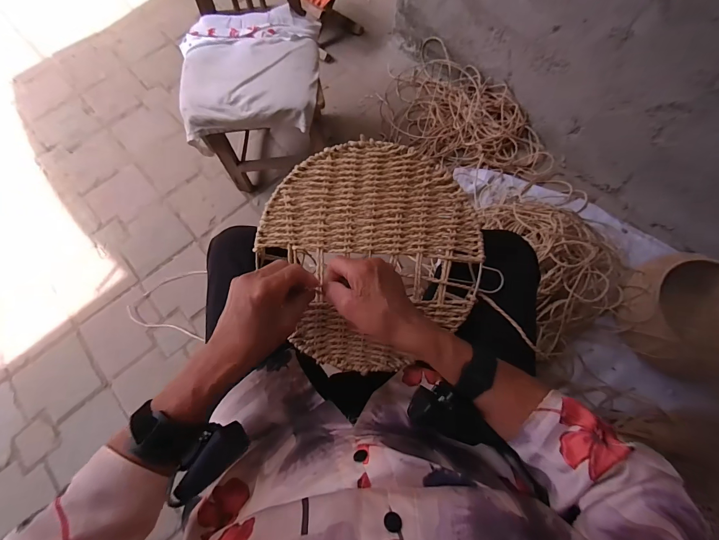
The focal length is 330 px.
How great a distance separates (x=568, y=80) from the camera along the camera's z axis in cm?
93.2

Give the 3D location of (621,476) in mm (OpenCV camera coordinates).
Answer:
(212, 167, 264)

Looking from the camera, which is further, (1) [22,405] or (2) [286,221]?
(1) [22,405]

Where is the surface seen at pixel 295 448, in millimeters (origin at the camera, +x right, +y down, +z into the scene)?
(-69, 194, 356)

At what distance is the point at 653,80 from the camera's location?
79.9 centimetres

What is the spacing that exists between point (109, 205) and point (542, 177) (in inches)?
57.36

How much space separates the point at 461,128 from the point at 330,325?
1.003 m

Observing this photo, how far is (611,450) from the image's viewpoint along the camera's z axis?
0.265m

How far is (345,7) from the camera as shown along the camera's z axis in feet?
4.471

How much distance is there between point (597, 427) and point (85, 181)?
1479mm

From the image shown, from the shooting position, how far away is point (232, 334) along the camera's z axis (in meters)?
0.309

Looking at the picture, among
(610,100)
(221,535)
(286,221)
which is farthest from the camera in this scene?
(610,100)

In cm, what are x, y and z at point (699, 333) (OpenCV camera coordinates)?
(107.8, 20.2, 103.6)

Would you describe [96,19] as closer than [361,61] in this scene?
No

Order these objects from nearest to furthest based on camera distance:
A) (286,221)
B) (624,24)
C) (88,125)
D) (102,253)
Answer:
(286,221), (624,24), (102,253), (88,125)

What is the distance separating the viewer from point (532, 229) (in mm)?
921

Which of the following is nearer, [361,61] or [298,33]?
[298,33]

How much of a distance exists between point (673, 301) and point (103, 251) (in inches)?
73.96

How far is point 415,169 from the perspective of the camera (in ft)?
1.374

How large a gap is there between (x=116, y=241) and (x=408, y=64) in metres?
1.232

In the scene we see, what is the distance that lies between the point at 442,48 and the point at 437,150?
403mm

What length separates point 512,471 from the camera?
35.8cm

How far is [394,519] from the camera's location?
0.755 feet
